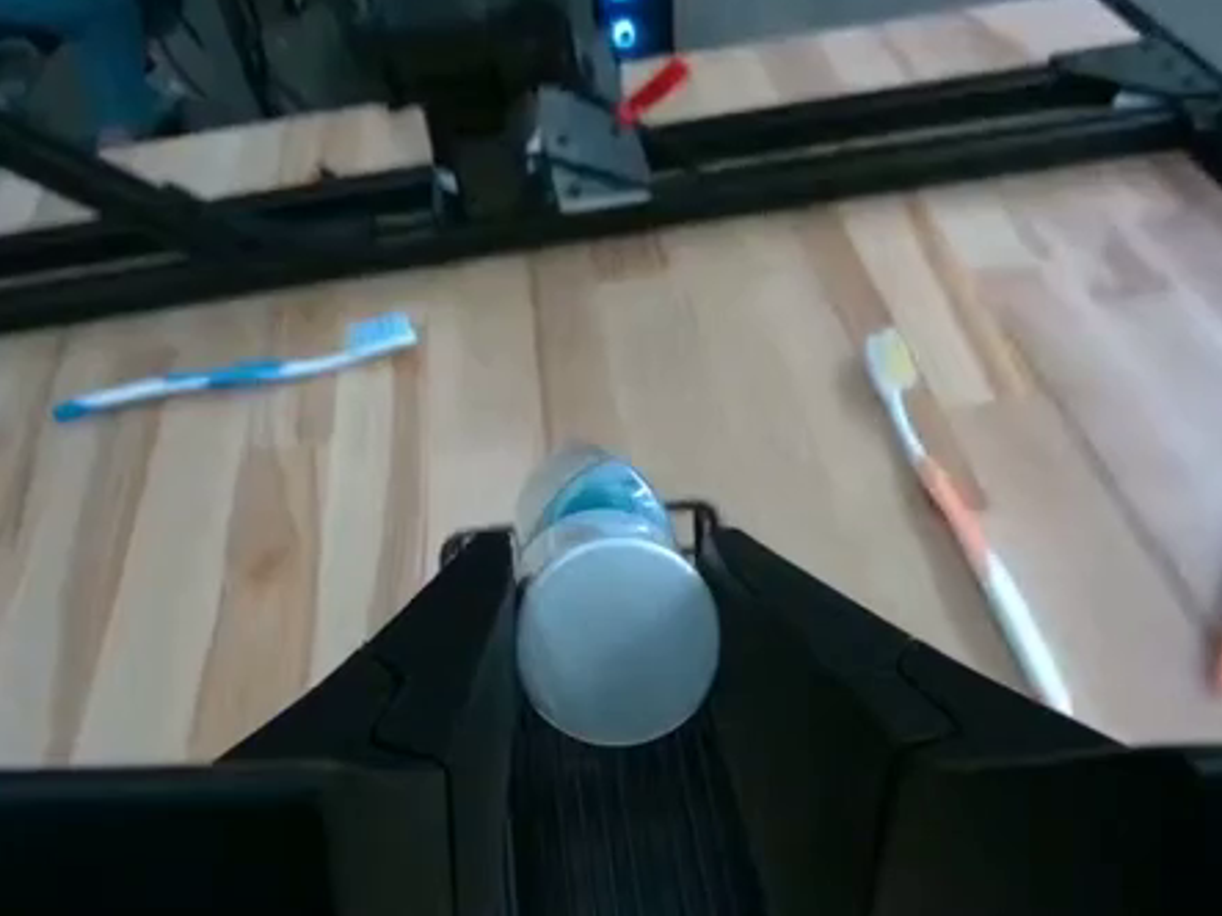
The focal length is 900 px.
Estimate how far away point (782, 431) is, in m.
0.379
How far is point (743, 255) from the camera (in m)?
0.457
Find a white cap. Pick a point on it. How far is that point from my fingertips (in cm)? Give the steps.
Where the fingertips would meet: pixel (624, 575), depth ≈ 10.9 cm
White cap: pixel (619, 630), depth ≈ 9.1 cm
Ahead = object depth - fingertip depth = 9.1 - 10.9 = -1.8 cm
Right of the fingertips ≈ -0.2 cm
Down from the fingertips ≈ 0.3 cm
Distance = sqrt(ahead^2 + right^2 + down^2) = sqrt((-1.8)^2 + (-0.2)^2 + 0.3^2) = 1.8 cm
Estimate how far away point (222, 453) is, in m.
0.414
